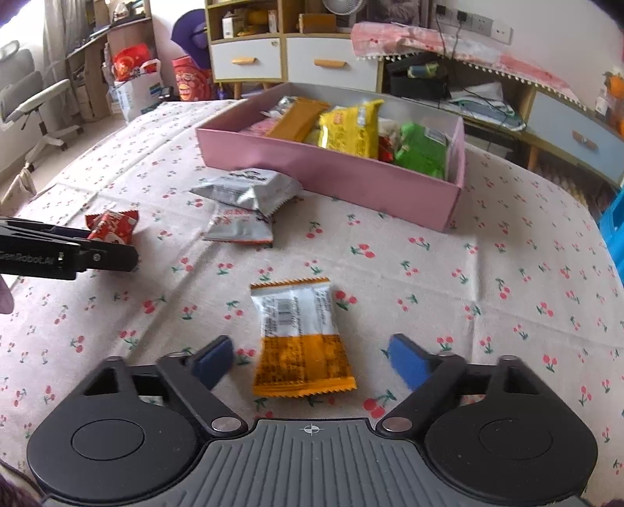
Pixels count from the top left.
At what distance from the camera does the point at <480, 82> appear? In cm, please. 75.2 cm
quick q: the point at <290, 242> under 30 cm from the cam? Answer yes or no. Yes
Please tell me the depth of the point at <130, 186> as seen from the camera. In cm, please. 27.1 cm
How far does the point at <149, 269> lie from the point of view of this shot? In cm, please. 19.0 cm
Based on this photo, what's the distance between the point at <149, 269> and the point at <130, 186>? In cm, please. 15.0 cm
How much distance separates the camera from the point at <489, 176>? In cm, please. 28.4 cm
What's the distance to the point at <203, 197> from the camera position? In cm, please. 24.5 cm
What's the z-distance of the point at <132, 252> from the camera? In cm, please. 16.5 cm
